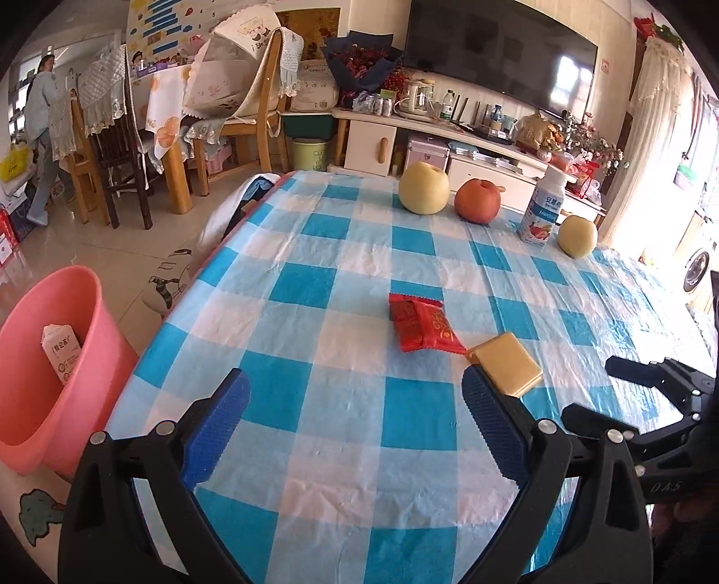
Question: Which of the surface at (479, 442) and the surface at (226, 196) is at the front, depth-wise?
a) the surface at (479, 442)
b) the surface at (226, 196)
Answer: a)

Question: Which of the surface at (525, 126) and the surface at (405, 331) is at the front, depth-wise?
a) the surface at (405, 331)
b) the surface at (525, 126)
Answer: a)

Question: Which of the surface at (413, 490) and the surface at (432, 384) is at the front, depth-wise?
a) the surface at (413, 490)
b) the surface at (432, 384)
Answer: a)

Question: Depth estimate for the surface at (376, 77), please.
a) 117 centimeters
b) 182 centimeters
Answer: a)

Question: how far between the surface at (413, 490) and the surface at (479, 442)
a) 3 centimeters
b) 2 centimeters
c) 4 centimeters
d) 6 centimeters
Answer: d)

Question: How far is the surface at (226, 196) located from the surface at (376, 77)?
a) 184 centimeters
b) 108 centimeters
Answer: b)

